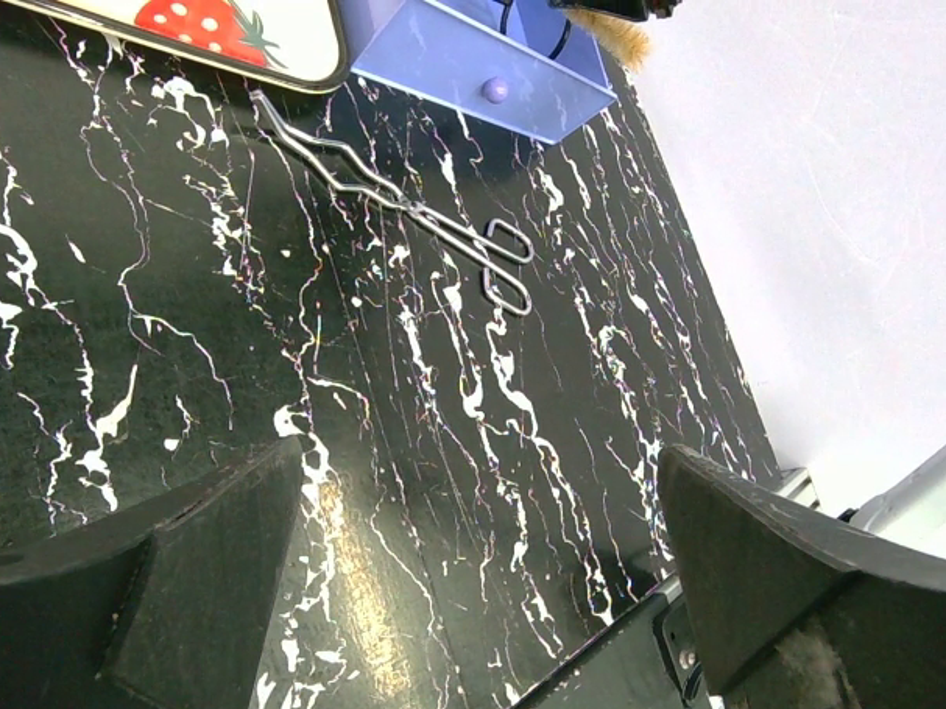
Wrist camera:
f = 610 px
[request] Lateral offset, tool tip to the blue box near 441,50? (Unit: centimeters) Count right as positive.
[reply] -3.4
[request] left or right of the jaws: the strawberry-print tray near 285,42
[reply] left
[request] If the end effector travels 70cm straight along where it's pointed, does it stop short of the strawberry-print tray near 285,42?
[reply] nope
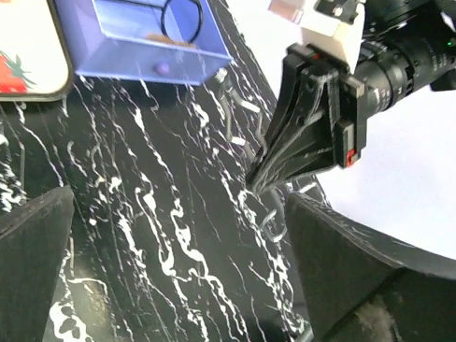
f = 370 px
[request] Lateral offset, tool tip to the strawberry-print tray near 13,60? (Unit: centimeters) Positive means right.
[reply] -17.7
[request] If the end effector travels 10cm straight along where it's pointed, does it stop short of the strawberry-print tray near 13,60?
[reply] yep
